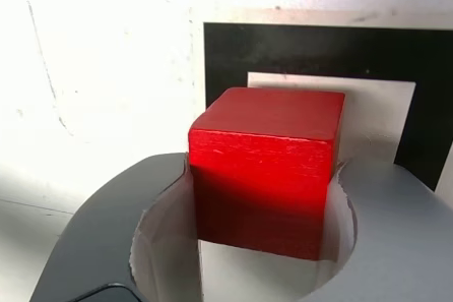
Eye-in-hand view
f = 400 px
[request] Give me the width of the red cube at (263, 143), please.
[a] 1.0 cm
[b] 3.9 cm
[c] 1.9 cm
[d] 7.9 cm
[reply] b
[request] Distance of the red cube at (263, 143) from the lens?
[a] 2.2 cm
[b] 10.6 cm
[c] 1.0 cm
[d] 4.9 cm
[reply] b
